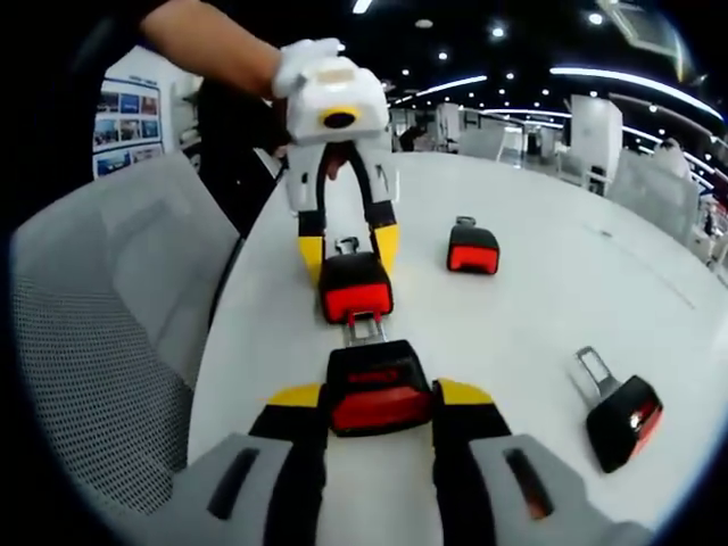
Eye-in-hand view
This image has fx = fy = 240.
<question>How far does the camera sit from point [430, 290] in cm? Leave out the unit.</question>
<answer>20.0</answer>
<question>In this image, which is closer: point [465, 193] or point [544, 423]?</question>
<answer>point [544, 423]</answer>
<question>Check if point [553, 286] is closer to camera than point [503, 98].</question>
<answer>yep</answer>
